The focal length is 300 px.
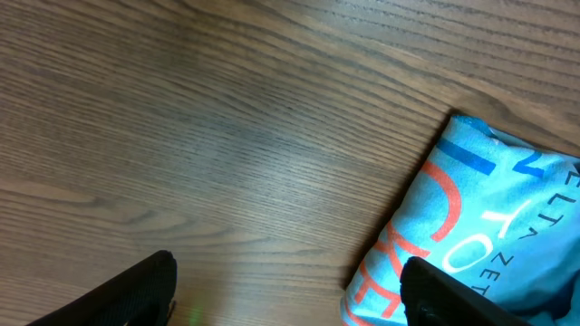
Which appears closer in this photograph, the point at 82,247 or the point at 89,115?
the point at 89,115

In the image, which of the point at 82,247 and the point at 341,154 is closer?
the point at 341,154

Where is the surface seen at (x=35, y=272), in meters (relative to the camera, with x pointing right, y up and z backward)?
(-0.232, -0.099, -0.265)

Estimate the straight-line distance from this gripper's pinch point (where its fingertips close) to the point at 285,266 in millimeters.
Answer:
176

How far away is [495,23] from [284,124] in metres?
0.127

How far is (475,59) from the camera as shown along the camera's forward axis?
0.164 m

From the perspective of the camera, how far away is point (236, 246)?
9.73 inches

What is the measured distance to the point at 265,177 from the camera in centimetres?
20.8

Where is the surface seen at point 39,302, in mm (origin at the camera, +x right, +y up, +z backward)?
(-251, -140, -292)

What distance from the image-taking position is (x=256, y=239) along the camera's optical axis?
0.242 m

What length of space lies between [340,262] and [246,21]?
203mm

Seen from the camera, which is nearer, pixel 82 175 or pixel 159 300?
pixel 159 300

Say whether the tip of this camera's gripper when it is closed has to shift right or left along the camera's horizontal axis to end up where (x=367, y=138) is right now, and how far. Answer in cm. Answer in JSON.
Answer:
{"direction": "right", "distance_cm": 5.1}

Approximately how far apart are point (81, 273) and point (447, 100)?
13.00 inches

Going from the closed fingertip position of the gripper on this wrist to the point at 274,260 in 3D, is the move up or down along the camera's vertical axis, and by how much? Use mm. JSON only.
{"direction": "down", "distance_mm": 51}

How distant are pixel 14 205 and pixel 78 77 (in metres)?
0.130

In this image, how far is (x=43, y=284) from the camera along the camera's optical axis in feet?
0.903

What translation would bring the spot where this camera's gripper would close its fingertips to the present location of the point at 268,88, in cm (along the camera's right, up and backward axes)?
(-1.2, 7.8, -7.8)

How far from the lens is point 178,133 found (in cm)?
19.0

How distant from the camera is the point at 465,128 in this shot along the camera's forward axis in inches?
6.89

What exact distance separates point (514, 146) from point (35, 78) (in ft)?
0.942

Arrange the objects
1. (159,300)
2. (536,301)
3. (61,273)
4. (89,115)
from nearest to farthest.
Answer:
(159,300) < (89,115) < (536,301) < (61,273)

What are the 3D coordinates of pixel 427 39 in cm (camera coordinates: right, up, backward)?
(7.4, 6.7, -15.9)

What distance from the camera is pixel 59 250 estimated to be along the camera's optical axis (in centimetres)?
24.9

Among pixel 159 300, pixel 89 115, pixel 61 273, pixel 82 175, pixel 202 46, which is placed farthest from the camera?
pixel 61 273

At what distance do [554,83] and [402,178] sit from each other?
10.2 cm

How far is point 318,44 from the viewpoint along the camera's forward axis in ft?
0.526
